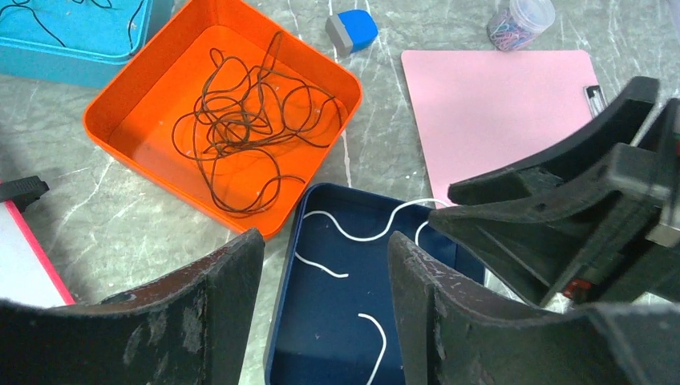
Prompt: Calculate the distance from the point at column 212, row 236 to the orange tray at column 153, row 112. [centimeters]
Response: Estimated: 13.6cm.

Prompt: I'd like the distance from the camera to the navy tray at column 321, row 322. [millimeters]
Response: 336mm from the camera.

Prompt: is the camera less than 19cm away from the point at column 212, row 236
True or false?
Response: false

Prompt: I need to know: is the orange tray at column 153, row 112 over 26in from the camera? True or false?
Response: false

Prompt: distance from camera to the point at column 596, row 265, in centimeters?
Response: About 14.5cm.

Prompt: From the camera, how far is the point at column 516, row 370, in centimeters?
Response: 4.9cm from the camera.

